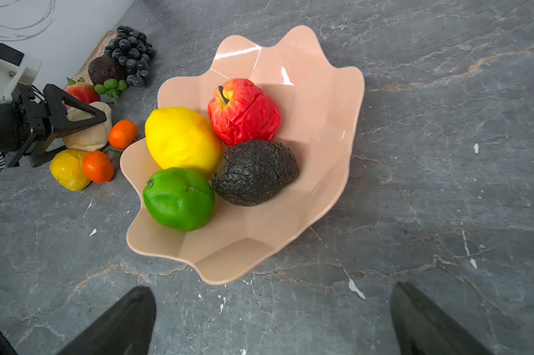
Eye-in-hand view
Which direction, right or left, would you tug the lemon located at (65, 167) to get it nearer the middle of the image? Right.
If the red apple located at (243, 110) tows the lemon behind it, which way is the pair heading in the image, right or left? Right.
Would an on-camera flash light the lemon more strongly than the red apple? No.
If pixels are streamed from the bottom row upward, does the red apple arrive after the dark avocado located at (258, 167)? Yes.
